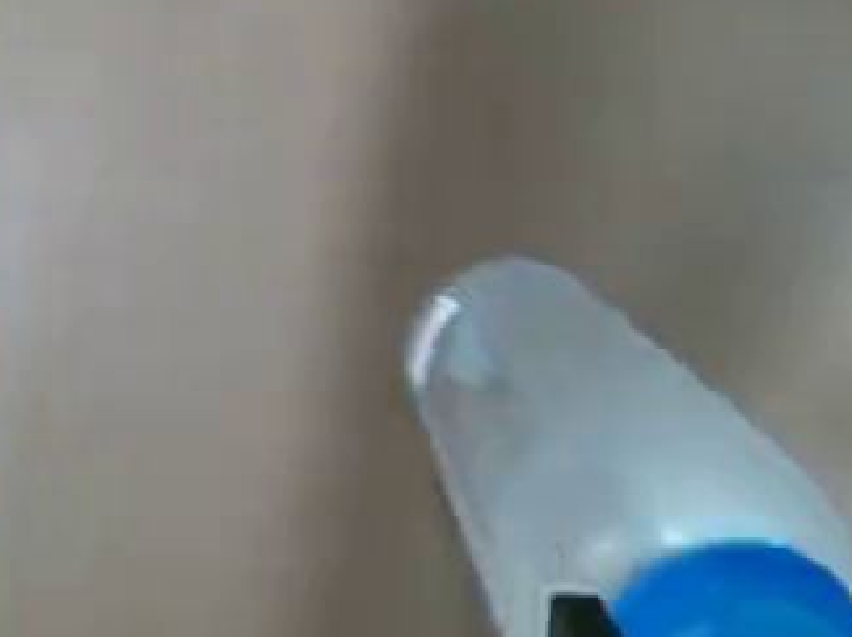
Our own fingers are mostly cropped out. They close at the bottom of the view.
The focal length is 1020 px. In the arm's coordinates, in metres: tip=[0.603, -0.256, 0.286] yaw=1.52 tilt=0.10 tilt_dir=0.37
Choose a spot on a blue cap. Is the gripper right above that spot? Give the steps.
Blue cap: pixel (743, 633)
Going straight down, the gripper lands at: (271, 250)
Gap right in the picture ≈ 0.092 m
Gap up in the picture ≈ -0.026 m
Picture right, in the arm's axes = (cos(yaw), sin(yaw)) = (cos(1.52), sin(1.52)) = (0.051, 0.999)
Picture up, in the arm's axes = (-sin(yaw), cos(yaw)) = (-0.999, 0.051)
Move = gap right · picture right + gap up · picture up = 0.092 · (0.051, 0.999) + (-0.026) · (-0.999, 0.051) = (0.031, 0.091) m
Goal = tip + move = (0.603, -0.256) + (0.031, 0.091) = (0.634, -0.165) m
Distance to move = √(0.031² + 0.091²) = 0.096 m
Lined up (within 0.02 m)? 0.096 ≥ 0.02, so no
